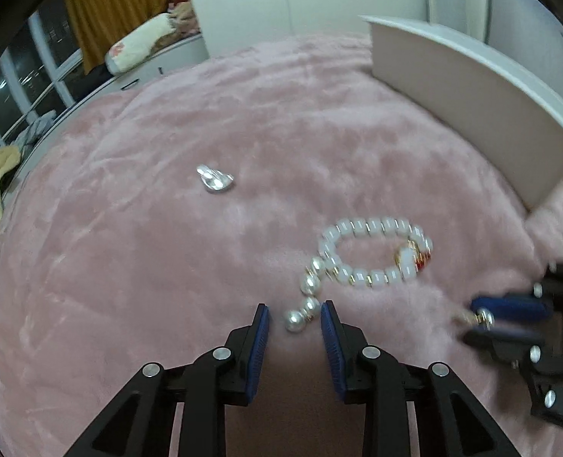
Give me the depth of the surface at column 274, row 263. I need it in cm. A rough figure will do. 14
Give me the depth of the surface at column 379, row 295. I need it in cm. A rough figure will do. 12
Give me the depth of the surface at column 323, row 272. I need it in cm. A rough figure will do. 13
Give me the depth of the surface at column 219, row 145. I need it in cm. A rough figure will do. 21
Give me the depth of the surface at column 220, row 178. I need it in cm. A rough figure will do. 18
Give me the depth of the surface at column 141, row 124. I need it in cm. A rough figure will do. 27
